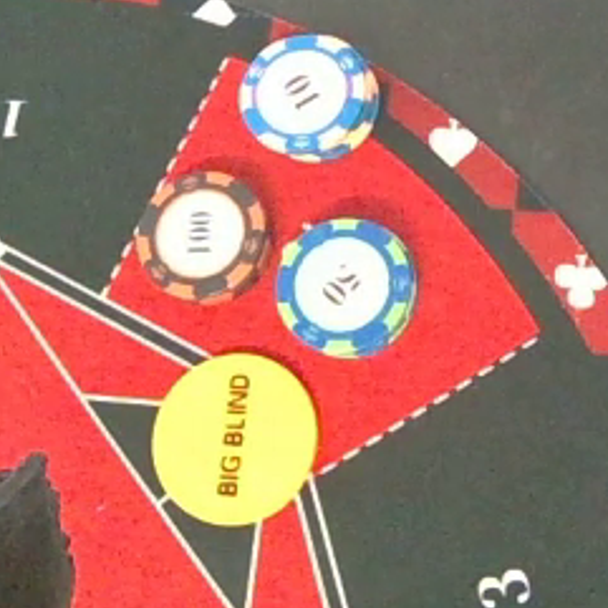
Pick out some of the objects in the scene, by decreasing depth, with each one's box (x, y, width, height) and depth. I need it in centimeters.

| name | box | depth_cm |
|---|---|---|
| blue poker chip | [240, 35, 138, 126] | 30.8 |
| brown poker chip | [134, 172, 136, 133] | 29.9 |
| blue poker chip | [275, 217, 141, 141] | 28.8 |
| yellow big blind button | [151, 353, 167, 174] | 28.6 |

